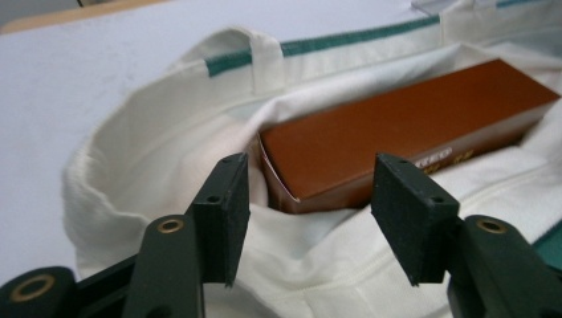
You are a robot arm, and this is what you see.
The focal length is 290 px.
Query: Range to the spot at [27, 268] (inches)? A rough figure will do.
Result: 7 in.
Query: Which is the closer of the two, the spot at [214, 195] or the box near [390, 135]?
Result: The spot at [214, 195].
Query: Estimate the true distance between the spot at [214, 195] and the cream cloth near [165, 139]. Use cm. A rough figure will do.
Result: 9 cm.
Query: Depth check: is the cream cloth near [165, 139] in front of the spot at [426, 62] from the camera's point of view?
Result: Yes.
